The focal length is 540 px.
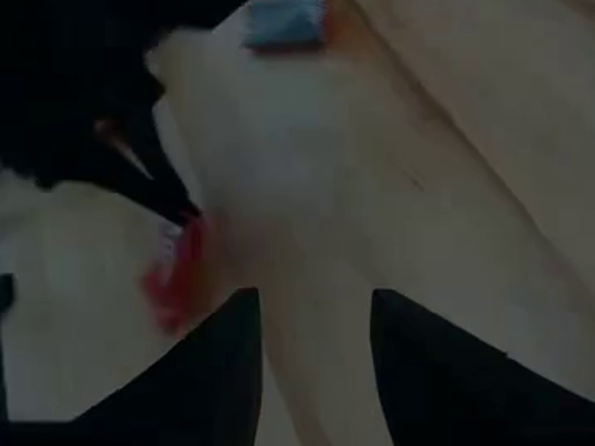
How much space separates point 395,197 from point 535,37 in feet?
0.32

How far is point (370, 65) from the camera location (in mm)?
299

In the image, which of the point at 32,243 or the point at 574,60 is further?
the point at 32,243

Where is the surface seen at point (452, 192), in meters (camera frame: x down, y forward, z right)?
(-0.014, 0.252, 0.071)

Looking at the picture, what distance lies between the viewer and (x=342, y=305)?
0.26 metres

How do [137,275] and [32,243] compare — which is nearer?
[137,275]

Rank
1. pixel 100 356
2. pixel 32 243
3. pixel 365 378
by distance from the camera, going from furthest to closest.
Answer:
pixel 32 243 → pixel 100 356 → pixel 365 378

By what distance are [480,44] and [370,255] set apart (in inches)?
4.65

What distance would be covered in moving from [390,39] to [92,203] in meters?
0.23

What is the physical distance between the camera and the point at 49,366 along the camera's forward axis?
346 mm

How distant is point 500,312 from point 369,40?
16.6 centimetres

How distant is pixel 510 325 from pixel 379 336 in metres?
0.15

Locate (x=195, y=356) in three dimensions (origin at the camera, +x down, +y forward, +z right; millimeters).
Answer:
(18, 73, -14)

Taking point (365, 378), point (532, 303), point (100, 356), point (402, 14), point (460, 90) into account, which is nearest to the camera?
point (532, 303)

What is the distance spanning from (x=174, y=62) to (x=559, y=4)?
25.0cm

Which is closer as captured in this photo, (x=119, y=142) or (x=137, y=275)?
(x=119, y=142)

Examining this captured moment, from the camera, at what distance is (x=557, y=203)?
0.23 meters

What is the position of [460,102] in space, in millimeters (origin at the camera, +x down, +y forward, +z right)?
(-58, 265, 79)

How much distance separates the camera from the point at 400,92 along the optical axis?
0.28m

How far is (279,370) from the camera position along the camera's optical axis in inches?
10.42

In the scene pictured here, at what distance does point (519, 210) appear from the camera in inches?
9.24

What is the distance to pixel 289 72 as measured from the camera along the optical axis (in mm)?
328

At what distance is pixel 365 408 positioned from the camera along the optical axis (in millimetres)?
238
